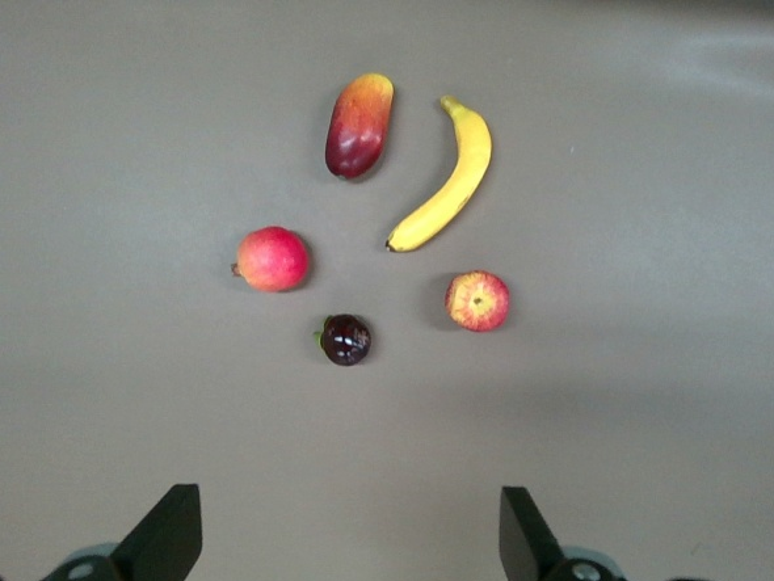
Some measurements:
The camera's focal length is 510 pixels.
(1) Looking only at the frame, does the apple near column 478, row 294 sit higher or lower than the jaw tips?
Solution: higher
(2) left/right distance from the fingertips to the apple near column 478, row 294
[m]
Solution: right: 0.116 m
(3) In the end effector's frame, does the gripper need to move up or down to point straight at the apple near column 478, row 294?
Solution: up
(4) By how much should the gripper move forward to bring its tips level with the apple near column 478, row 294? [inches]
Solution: approx. 15.9 in
